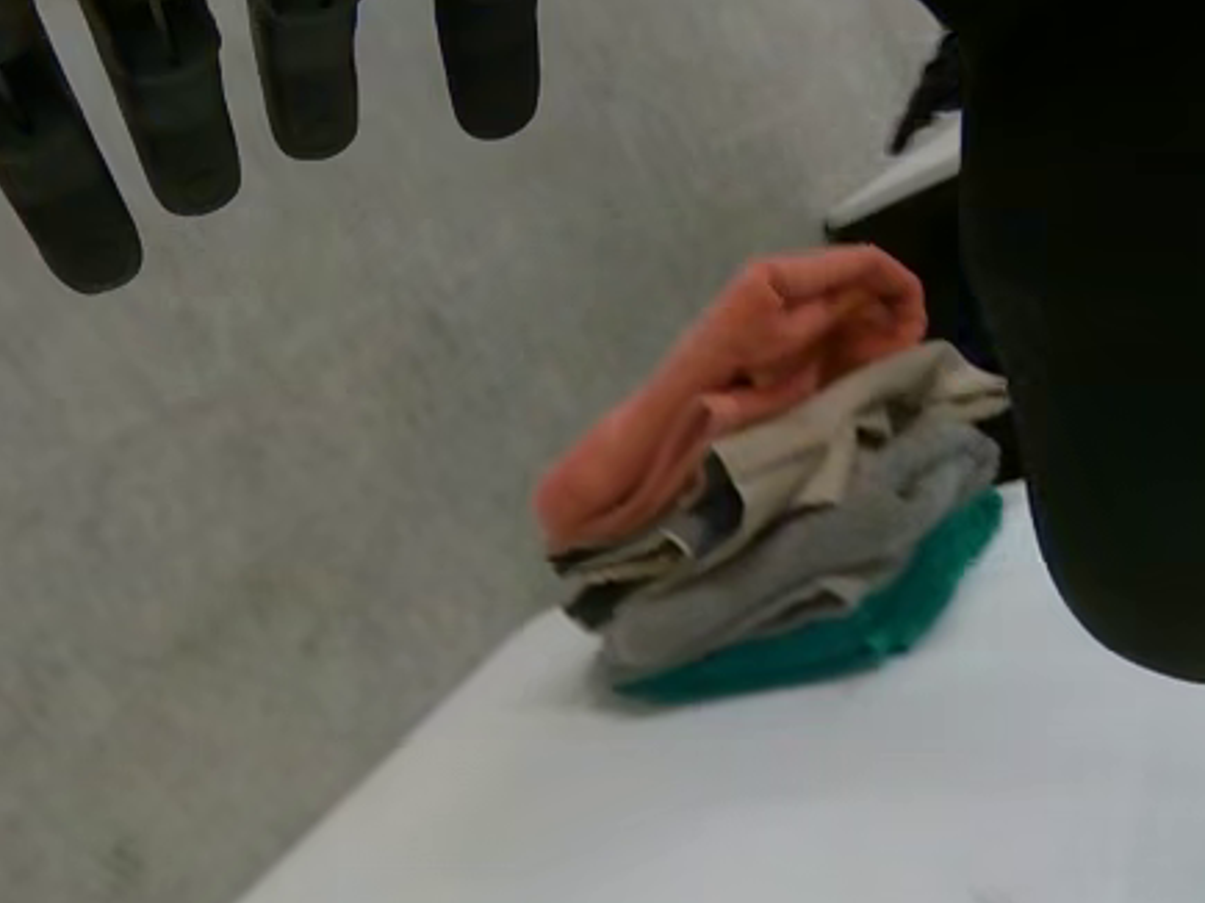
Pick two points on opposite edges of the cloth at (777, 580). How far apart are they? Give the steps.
True span ≈ 23.4 cm
Opposite edges: (633, 671), (992, 446)
Apparent span = √((992 - 633)² + (671 - 446)²) = 424 px
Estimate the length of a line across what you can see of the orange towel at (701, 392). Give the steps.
True span ≈ 24.5 cm
Opposite edges: (536, 505), (896, 260)
Apparent span = √((896 - 536)² + (505 - 260)²) = 435 px
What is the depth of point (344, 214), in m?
0.932
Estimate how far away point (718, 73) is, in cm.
152.4
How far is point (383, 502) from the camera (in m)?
0.894
